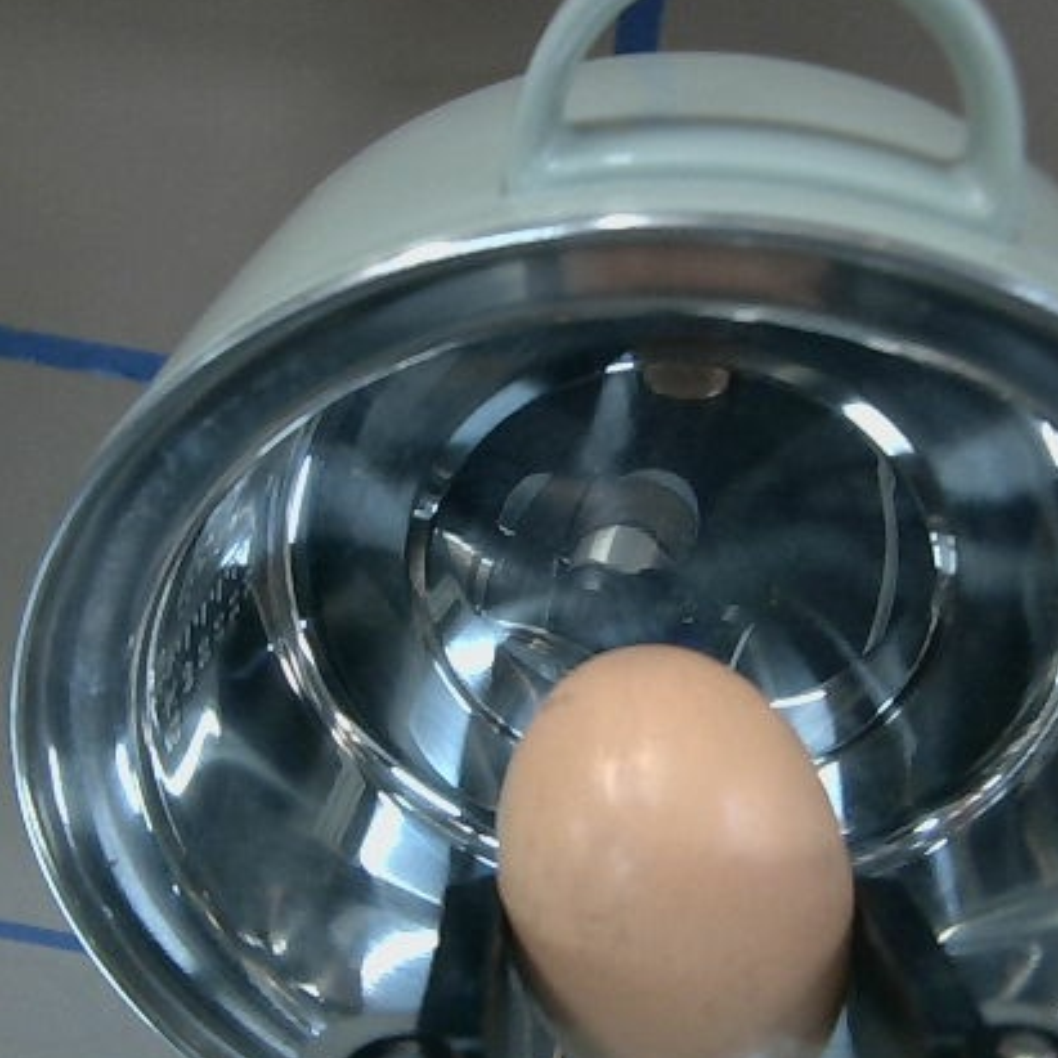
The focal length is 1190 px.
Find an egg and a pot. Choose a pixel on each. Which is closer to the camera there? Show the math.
Egg: pixel (673, 858), depth ~ 13.7 cm
Pot: pixel (982, 575), depth ~ 28.2 cm
Comparison: 13.7 < 28.2
Closer to the camera: egg
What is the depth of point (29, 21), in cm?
28.2
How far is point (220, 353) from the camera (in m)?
0.172
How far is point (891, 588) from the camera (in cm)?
29.5
